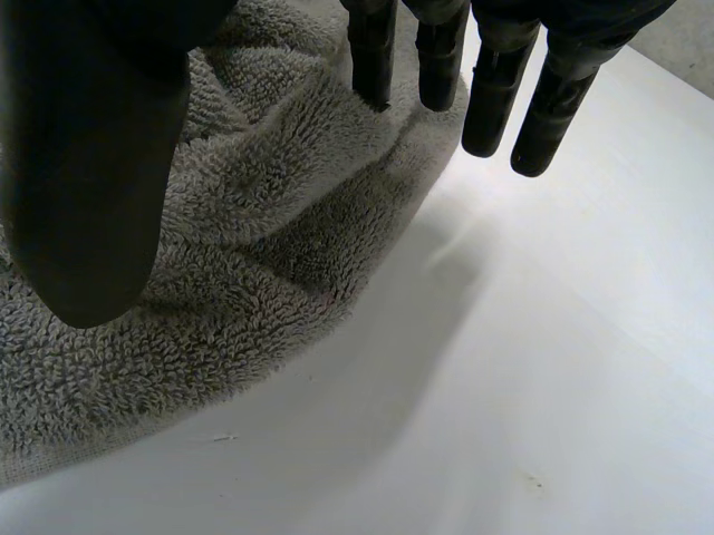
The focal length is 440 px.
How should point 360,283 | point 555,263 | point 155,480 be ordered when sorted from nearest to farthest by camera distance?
1. point 155,480
2. point 360,283
3. point 555,263

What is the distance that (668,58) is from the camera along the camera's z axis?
22.61 inches

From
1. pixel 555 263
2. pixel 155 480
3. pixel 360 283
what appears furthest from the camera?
pixel 555 263

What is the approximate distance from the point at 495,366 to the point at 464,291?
0.117 feet

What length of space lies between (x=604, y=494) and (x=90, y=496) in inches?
6.65

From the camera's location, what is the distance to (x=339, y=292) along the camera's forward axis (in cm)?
15.9

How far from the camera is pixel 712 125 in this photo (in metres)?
0.488

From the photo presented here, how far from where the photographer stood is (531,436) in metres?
0.164

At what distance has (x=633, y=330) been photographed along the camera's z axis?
218mm

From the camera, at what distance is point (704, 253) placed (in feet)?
0.968

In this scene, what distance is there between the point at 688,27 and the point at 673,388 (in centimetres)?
56.7

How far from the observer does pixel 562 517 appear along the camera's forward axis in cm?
15.0

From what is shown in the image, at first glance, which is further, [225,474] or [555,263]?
[555,263]

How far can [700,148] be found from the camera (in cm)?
42.3

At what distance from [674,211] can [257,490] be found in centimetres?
34.1

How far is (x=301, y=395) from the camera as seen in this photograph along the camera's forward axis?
145 mm

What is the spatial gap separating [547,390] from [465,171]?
0.439 feet

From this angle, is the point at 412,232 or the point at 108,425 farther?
the point at 412,232

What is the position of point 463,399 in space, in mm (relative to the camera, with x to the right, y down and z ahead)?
(41, 50, 163)

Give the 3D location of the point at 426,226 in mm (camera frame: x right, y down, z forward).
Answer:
(36, -18, 215)

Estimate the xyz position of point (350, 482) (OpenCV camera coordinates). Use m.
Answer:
(-0.001, 0.068, 0.135)

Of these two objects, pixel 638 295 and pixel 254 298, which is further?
pixel 638 295

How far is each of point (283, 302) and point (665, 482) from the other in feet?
0.540
